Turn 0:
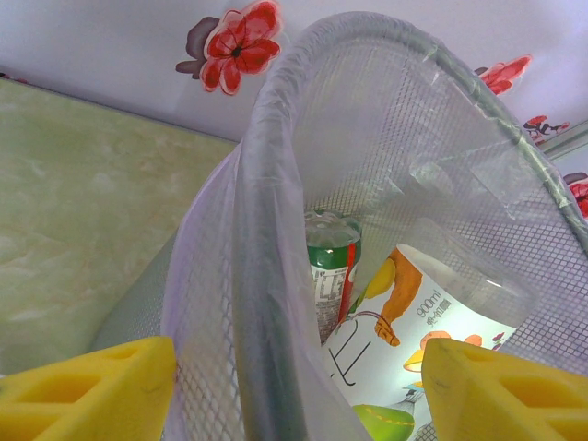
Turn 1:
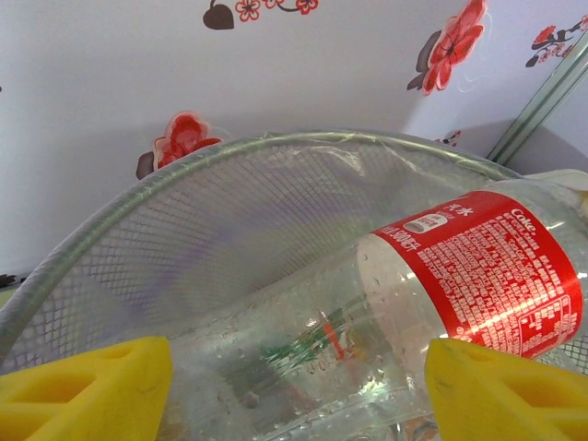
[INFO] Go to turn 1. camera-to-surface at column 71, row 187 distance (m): 0.335
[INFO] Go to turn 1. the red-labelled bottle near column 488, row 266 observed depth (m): 0.108
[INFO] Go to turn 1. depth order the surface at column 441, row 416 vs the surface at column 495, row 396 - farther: surface at column 441, row 416
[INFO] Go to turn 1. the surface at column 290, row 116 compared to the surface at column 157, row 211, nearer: surface at column 157, row 211
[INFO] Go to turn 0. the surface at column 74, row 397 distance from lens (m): 0.070
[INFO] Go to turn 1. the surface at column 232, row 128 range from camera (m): 0.369
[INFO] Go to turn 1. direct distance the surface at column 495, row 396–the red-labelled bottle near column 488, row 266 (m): 0.051
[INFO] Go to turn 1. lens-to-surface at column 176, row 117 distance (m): 0.330
